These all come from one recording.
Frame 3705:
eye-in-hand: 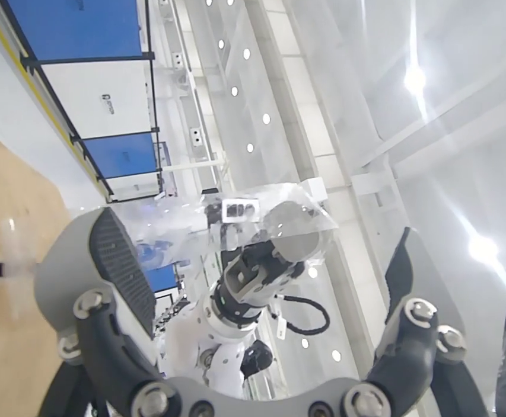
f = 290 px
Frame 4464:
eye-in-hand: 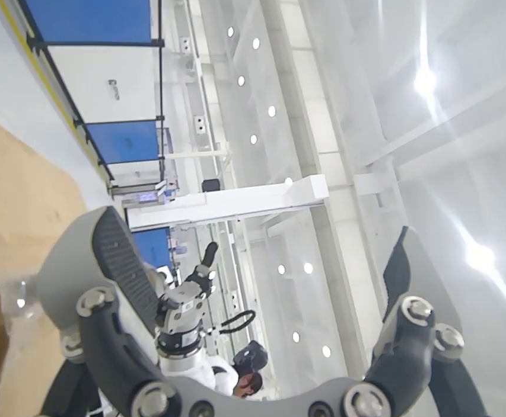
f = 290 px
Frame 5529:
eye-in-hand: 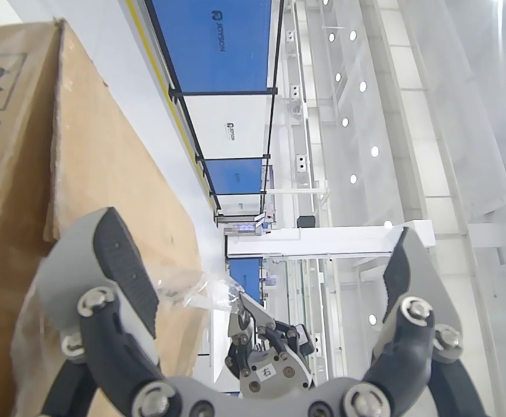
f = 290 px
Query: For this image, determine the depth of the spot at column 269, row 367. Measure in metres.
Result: about 0.28 m
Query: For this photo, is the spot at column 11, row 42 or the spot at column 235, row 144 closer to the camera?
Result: the spot at column 11, row 42
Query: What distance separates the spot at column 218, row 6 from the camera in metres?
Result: about 2.19 m
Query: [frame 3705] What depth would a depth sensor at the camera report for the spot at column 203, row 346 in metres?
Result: about 0.34 m
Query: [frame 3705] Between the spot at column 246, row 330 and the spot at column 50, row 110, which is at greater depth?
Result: the spot at column 50, row 110
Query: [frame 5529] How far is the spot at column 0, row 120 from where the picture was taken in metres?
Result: about 0.12 m
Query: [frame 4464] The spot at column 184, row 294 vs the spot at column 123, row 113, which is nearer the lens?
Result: the spot at column 184, row 294
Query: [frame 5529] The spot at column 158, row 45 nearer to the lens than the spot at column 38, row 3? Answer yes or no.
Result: no
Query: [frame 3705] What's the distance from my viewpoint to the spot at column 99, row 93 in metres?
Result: about 3.14 m
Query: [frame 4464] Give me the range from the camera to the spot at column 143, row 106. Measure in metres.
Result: about 3.66 m
